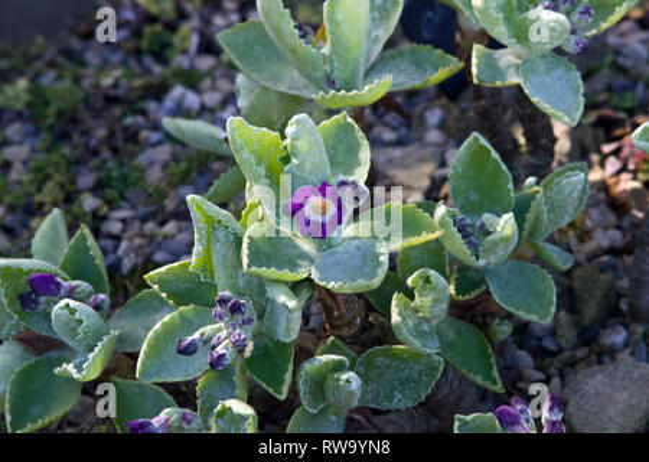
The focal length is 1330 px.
(1) Wider than 1.8 inches? I mean the purple flower at pixel x=318, y=210. (yes/no)
Solution: No
(2) How long do you think the purple flower bud at pixel x=149, y=425 is? Use inches.
Solution: 0.6 inches
(3) In the actual world, the purple flower at pixel x=318, y=210 is how far from the cluster of buds at pixel x=58, y=292? Use inches.
Solution: 4.7 inches
